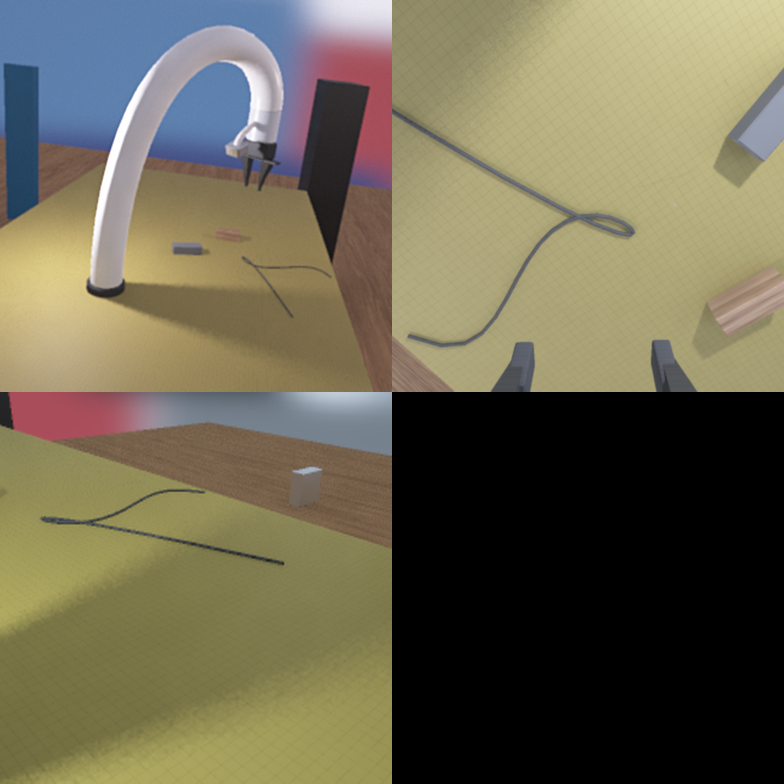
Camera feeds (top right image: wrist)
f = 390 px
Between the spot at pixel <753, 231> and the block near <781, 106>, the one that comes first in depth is the block near <781, 106>.
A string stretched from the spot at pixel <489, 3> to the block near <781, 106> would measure 240 mm.
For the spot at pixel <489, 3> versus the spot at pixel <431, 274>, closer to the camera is the spot at pixel <489, 3>.
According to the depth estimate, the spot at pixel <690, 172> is 343 mm from the camera.
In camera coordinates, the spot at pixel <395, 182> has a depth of 344 mm.
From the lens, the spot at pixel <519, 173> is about 342 mm away.
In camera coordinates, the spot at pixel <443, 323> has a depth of 392 mm.
